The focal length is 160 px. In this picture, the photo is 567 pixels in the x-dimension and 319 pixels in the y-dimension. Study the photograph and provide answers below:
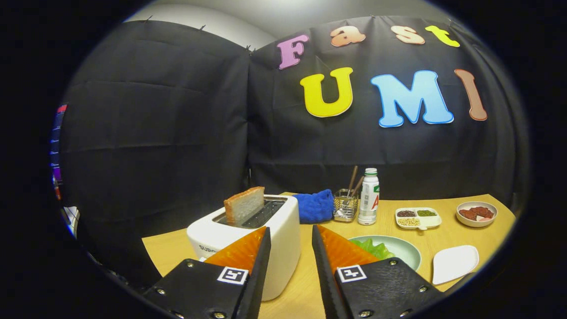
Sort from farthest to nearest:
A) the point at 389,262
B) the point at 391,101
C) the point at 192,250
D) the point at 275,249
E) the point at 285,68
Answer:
1. the point at 285,68
2. the point at 391,101
3. the point at 192,250
4. the point at 275,249
5. the point at 389,262

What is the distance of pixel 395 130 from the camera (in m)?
0.586

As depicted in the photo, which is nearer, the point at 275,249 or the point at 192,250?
the point at 275,249

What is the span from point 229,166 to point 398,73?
1149 mm

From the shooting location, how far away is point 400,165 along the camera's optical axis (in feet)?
1.897

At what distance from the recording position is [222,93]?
0.972 m

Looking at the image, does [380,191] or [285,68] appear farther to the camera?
[285,68]

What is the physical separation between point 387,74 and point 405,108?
0.704ft

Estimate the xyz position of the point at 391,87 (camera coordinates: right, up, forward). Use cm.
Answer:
(49.1, 39.0, 57.0)

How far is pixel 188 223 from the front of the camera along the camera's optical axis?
782 mm

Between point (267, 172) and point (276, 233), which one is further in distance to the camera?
point (267, 172)

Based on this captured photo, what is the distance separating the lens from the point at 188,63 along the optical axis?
73.7 cm

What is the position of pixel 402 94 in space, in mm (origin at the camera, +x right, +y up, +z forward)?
(530, 346, 538)

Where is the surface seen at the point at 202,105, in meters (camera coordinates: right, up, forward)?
(-0.496, 0.380, 0.868)

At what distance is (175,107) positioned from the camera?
73.0 cm

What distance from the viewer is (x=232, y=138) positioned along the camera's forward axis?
1.046m

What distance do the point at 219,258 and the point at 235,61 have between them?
4.524 ft

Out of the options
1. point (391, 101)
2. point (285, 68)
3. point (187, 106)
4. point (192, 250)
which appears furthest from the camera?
point (285, 68)

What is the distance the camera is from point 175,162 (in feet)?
2.453

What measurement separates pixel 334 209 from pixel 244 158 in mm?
779

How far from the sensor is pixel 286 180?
0.959 meters

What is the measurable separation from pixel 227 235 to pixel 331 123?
2.500ft

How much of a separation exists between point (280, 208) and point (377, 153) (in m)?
0.586
